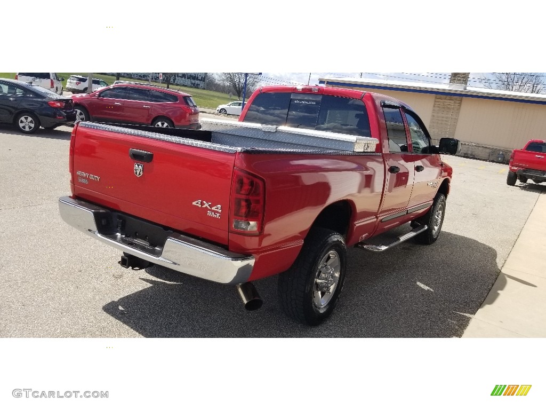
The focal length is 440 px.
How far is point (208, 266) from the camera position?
281 cm

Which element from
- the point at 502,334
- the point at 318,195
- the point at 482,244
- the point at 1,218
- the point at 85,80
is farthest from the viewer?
the point at 85,80

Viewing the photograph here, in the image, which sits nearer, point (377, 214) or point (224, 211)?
point (224, 211)

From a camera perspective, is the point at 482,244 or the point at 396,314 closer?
the point at 396,314

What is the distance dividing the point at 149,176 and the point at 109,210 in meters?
0.62

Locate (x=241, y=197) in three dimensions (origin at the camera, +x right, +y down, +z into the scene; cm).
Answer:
(-19, -4, 276)

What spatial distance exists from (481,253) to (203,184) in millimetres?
4952

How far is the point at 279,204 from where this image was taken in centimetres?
295

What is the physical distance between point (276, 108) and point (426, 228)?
105 inches

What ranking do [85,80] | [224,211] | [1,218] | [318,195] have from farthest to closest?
1. [85,80]
2. [1,218]
3. [318,195]
4. [224,211]

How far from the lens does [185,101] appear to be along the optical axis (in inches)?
572

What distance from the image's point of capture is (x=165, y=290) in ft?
13.2

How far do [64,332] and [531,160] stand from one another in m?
15.1

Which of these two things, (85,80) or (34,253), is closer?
(34,253)

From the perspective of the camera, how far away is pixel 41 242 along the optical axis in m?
4.70

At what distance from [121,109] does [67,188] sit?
780cm

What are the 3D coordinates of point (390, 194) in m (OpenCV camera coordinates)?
(1.21, -0.11, 4.58)

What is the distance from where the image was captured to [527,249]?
6.85 m

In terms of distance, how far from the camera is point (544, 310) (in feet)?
15.0

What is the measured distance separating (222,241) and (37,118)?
11.5 m

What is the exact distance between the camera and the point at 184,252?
2.88 m

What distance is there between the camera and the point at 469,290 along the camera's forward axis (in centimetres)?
489

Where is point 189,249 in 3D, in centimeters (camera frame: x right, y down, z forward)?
(-54, 28, 286)
